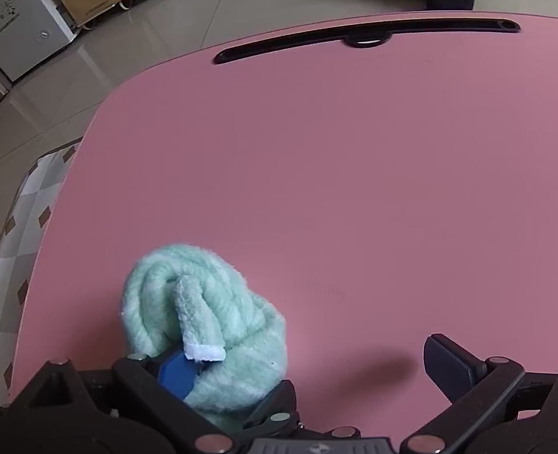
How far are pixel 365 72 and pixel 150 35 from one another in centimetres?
109.6

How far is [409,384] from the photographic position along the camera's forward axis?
0.480 feet

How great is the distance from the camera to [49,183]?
2.621 feet

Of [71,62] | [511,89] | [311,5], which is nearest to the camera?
[511,89]

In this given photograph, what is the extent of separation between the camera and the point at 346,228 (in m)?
0.196

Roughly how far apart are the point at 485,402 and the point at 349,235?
0.136 metres

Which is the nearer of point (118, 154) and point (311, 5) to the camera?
point (118, 154)

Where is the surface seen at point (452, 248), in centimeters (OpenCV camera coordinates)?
(8.9, 1.0, 17.1)

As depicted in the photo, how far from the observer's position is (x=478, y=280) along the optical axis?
159 millimetres

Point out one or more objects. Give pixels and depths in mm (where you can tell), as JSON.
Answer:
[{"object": "white cabinet", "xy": [9, 22]}, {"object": "towel", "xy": [199, 304], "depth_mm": 114}]

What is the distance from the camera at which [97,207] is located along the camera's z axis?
0.276 meters

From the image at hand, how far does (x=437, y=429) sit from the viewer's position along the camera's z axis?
5.6 centimetres

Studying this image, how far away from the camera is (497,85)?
0.215 metres

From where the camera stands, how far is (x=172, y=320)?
4.57 inches

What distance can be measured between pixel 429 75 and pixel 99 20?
1.792 metres

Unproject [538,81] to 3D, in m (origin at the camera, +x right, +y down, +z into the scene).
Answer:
(0.191, -0.115, 0.206)

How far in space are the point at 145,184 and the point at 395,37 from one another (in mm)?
238

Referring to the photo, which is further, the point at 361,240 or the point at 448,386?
the point at 361,240
